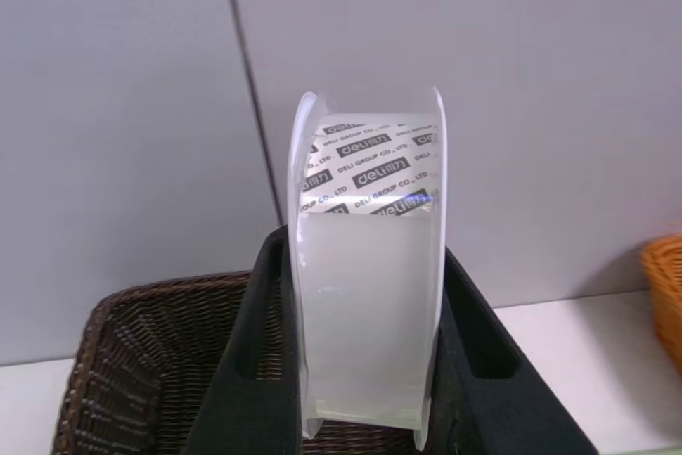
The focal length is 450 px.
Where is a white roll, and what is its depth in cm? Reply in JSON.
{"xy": [366, 178], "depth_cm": 13.5}
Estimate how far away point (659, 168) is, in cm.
36.6
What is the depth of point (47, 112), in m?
0.30
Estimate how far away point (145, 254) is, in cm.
39.5
